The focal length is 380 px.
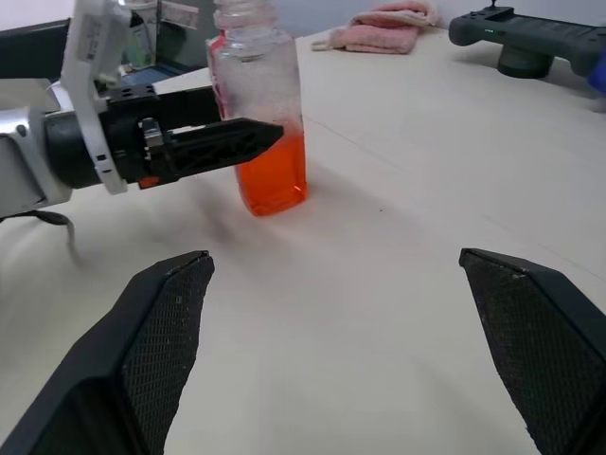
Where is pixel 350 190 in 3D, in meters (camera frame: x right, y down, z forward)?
(0.045, -0.032, 0.322)

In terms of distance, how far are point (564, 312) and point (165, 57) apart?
115.9 centimetres

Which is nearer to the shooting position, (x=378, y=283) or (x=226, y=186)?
(x=378, y=283)

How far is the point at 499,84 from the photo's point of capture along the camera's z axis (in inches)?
18.48

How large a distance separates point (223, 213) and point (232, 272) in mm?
67

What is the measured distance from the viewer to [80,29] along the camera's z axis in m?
0.183

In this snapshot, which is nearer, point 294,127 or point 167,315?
point 167,315

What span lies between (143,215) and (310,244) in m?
0.146

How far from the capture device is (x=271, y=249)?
0.274 m

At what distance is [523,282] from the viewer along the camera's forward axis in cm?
7.6

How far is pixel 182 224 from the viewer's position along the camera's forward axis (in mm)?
302

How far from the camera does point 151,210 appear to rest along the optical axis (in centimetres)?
31.8

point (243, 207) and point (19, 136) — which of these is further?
point (243, 207)

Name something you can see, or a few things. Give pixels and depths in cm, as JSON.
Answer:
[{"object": "little orange-red drink", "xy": [274, 174], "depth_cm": 29.0}]

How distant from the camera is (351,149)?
1.221ft

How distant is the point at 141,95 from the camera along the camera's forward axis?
230 millimetres

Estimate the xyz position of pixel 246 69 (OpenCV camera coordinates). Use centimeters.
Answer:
(-3.2, -9.8, 23.2)

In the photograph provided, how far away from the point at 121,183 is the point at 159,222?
78 mm
